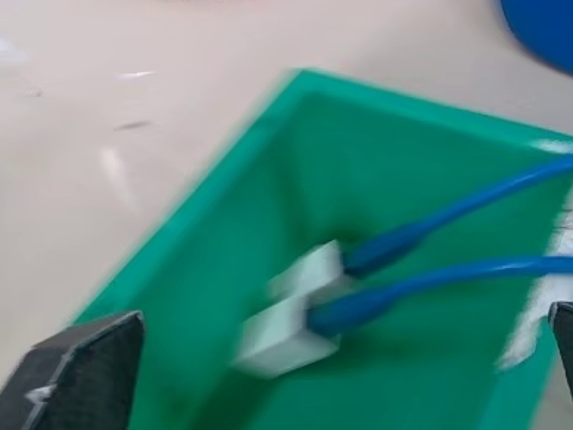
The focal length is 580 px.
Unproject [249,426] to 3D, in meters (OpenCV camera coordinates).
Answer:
(-0.013, 0.072, 0.194)

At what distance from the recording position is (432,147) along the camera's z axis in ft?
0.652

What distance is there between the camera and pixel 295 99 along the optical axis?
209mm

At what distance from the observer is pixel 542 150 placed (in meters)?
0.179

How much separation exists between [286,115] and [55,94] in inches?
8.96

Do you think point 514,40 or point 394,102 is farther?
point 514,40

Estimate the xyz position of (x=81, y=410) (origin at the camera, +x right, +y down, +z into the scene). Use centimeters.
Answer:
(-2.5, 2.4, 7.1)

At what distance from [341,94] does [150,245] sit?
84 millimetres

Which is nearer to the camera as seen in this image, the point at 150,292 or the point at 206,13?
the point at 150,292

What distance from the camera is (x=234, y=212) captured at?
7.58 inches

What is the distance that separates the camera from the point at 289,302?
0.643 ft

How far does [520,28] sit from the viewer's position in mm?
313

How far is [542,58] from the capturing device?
0.315 m

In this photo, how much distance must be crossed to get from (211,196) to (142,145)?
157 millimetres

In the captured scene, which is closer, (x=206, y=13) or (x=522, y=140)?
(x=522, y=140)

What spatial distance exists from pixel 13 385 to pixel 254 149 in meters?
0.136

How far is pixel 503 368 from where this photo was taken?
5.32 inches

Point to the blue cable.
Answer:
(526,267)
